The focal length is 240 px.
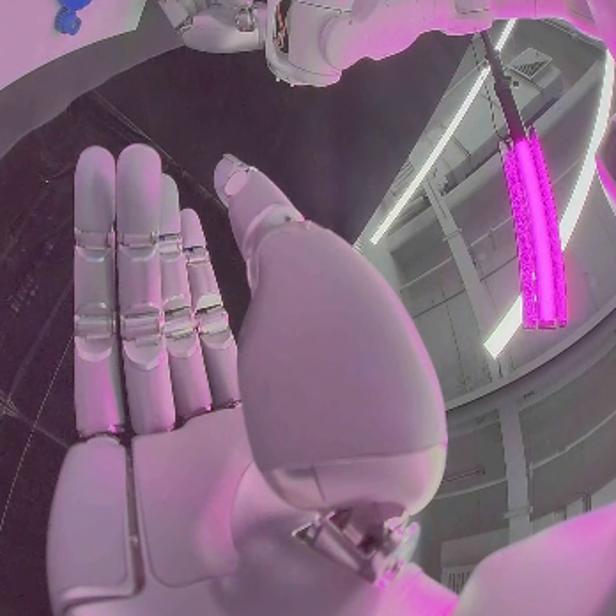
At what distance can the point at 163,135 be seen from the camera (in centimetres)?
74.6

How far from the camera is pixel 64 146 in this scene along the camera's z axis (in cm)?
43.4

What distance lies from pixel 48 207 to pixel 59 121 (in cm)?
28.8

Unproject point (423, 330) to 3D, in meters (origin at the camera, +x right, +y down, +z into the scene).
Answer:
(1.392, 0.238, 2.754)

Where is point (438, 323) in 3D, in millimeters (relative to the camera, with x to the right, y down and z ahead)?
(1544, 177, 2679)

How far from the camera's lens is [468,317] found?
242.5 centimetres

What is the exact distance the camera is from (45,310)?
15.13 inches

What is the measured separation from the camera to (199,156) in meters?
0.870

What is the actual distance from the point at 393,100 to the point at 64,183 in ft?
4.948

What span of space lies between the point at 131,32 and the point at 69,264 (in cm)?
56.1

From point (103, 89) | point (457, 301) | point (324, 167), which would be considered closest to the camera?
point (103, 89)

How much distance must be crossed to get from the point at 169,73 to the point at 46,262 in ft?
2.348

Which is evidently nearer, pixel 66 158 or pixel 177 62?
pixel 66 158

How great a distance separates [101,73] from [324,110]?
99.7 centimetres

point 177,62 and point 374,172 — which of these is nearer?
point 177,62

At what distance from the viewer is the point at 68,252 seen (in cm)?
45.6

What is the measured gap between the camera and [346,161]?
45.83 inches

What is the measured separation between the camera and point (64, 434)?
37.8 cm

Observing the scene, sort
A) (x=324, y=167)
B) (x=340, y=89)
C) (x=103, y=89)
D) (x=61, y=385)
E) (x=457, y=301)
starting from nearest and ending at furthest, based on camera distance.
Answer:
1. (x=61, y=385)
2. (x=103, y=89)
3. (x=340, y=89)
4. (x=324, y=167)
5. (x=457, y=301)

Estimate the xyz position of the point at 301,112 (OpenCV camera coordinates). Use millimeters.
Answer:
(-1, -705, 938)

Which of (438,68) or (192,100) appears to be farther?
(438,68)

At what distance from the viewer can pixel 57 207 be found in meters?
0.428

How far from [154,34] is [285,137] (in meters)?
0.796
